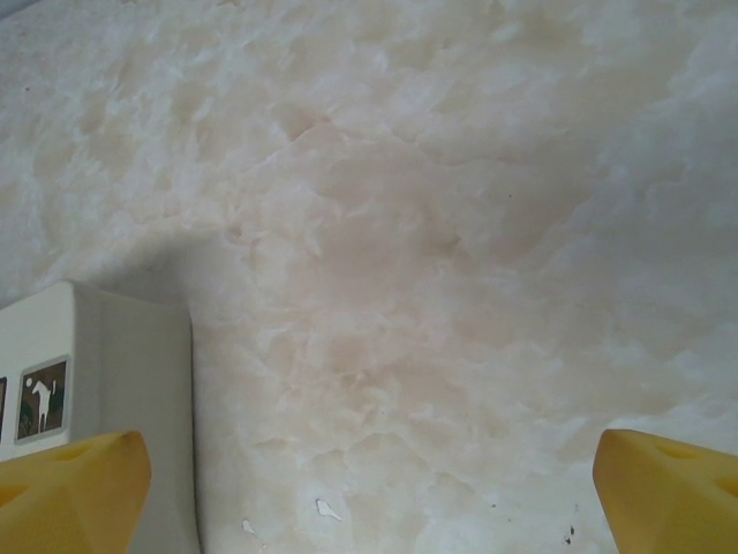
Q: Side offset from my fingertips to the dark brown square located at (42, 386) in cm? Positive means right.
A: -16.8
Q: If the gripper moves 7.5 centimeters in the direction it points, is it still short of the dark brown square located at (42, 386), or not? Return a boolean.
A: true
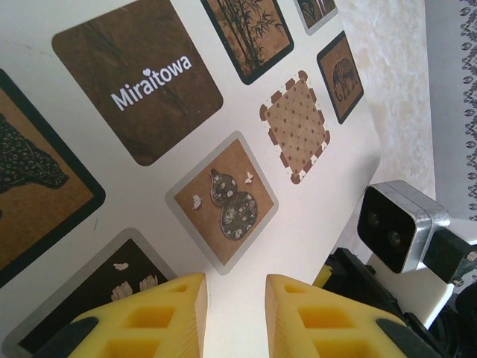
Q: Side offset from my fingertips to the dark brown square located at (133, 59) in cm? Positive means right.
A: -3.0
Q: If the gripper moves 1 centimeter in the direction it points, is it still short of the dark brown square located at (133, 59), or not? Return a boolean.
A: true
